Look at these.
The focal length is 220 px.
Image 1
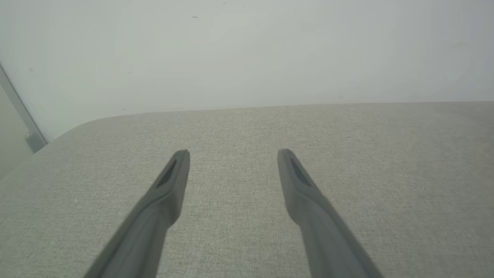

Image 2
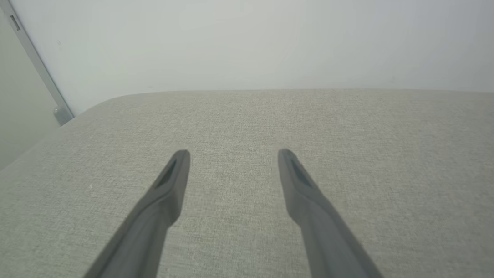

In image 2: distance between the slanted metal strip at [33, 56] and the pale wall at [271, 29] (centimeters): 69.8
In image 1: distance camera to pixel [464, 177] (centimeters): 24.0
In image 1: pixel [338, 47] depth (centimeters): 55.8
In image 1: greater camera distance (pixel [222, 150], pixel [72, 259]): pixel [222, 150]
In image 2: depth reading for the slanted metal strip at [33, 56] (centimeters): 61.8
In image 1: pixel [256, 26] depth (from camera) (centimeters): 53.9
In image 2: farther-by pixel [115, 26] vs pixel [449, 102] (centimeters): 24.8
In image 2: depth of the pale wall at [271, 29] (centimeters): 50.8
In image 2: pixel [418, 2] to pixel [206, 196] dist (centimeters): 55.5
